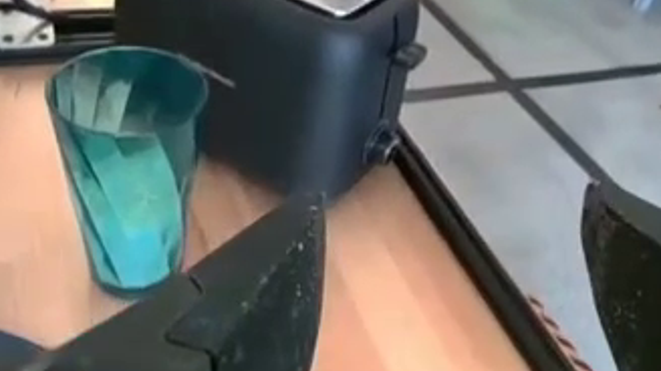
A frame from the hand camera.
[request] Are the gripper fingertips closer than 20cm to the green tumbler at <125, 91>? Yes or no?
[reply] No
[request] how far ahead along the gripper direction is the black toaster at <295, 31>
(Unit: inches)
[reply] 13.9in
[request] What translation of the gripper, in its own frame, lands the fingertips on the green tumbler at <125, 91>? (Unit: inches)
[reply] Left: 6.9in, down: 3.1in and forward: 11.9in
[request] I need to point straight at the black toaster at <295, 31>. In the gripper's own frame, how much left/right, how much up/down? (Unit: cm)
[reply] Left: 7.1cm and down: 5.2cm
